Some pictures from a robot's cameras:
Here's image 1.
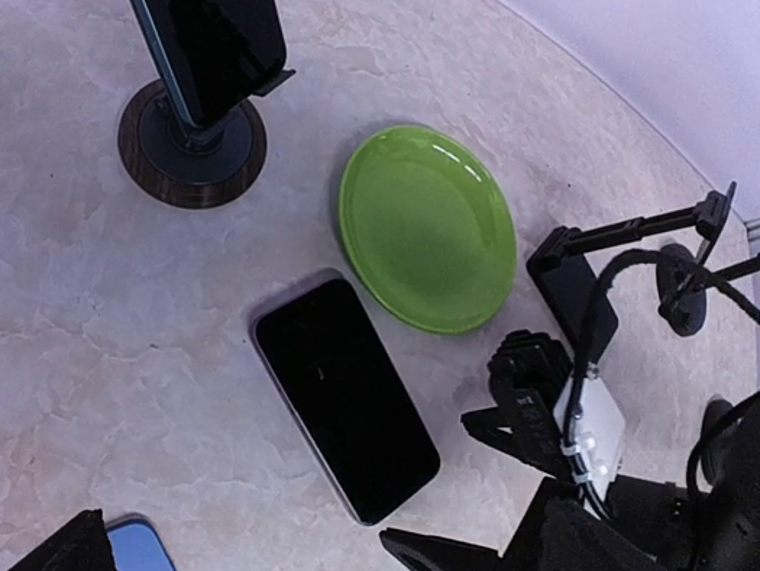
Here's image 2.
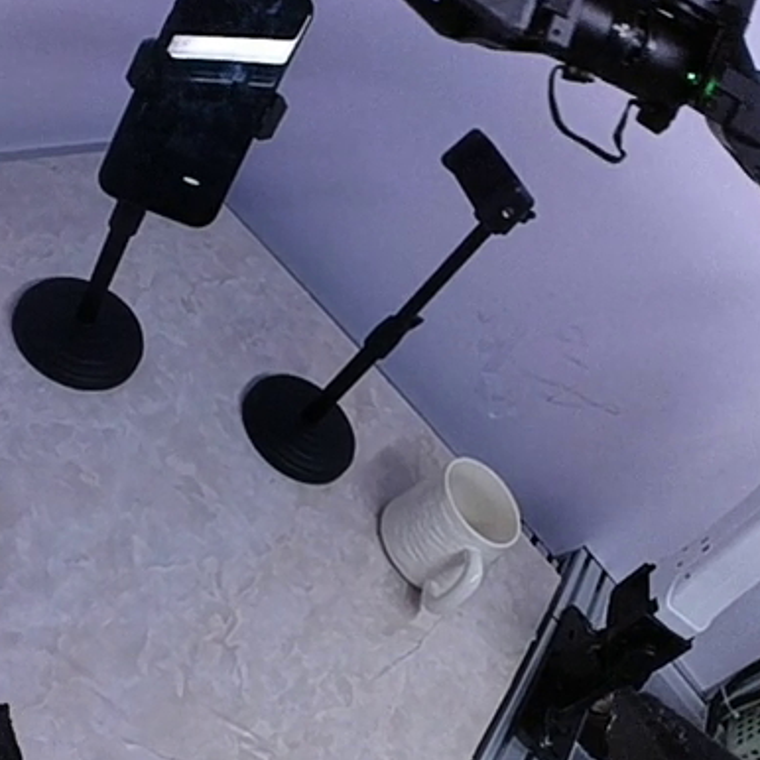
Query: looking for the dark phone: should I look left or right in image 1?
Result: left
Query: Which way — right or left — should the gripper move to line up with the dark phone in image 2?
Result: left
